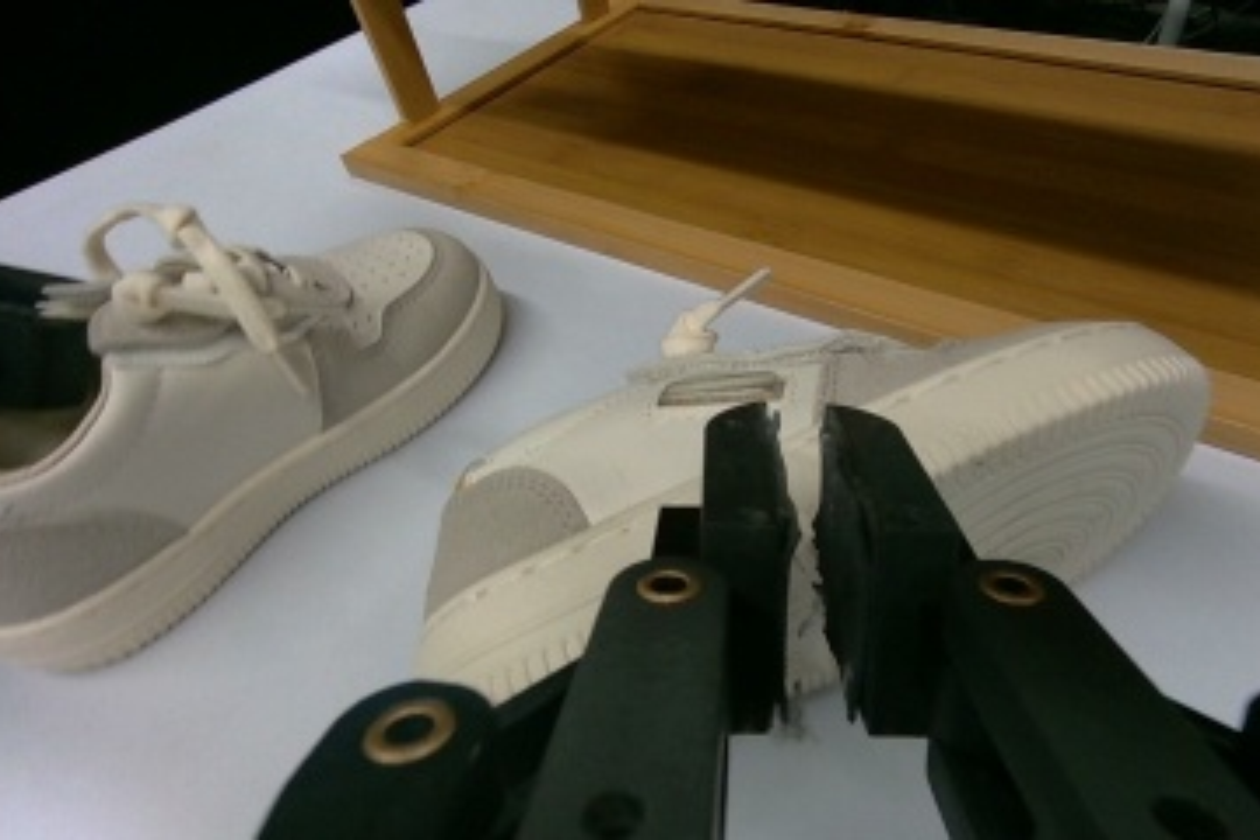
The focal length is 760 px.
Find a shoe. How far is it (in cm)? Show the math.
Location: (292, 358)
Endpoints: (95, 280), (281, 516)
Apparent size = sqrt((281 - 95)^2 + (516 - 280)^2) = 300 px
Physical size ≈ 7.8 cm
Depth = focal length * physical size / apparent size = 760 * 7.8 / 300 = 19.8 cm
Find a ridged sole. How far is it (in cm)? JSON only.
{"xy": [1055, 467], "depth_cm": 12.8}
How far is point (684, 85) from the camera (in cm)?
38.1
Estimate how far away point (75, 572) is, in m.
0.180
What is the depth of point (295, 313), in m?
0.202
